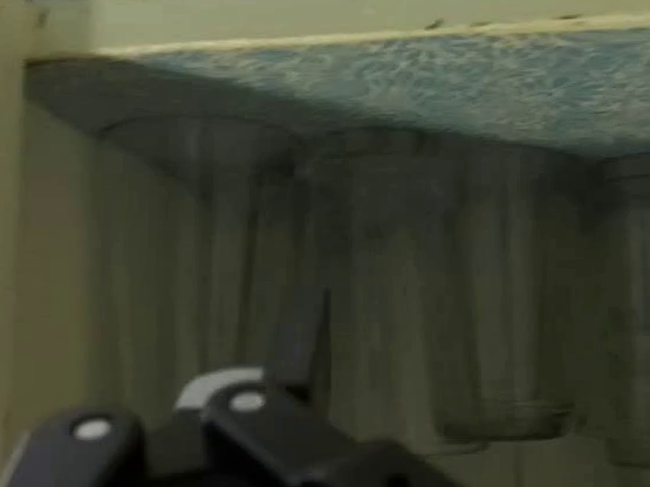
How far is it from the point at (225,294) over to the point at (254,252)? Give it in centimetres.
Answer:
2.3 centimetres
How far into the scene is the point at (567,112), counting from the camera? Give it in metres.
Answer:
0.335 metres
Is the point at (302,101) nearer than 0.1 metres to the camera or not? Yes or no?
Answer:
no
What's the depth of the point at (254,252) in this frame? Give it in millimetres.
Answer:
380 millimetres
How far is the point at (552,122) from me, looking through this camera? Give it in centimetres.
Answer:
35.0 centimetres
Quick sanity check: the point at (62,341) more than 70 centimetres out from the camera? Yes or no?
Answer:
no
